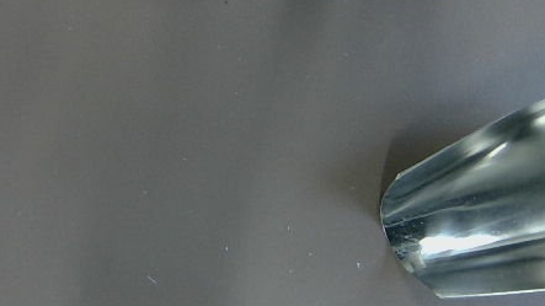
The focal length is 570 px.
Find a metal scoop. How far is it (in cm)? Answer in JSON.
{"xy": [503, 213], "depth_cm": 30.6}
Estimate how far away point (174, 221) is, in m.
0.335
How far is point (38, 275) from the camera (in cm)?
33.5
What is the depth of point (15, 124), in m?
0.344
